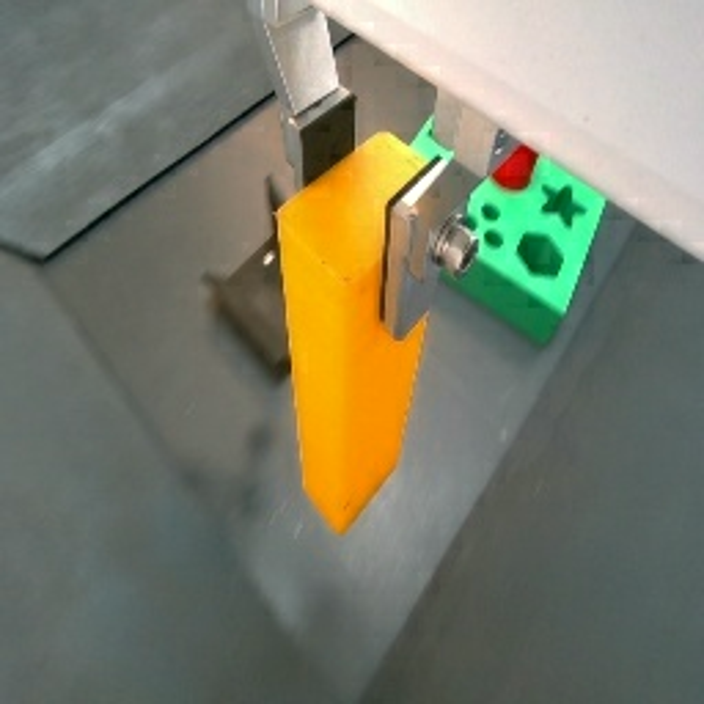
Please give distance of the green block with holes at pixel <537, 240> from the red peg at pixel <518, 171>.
0.065 m.
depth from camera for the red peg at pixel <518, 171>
0.501 m.
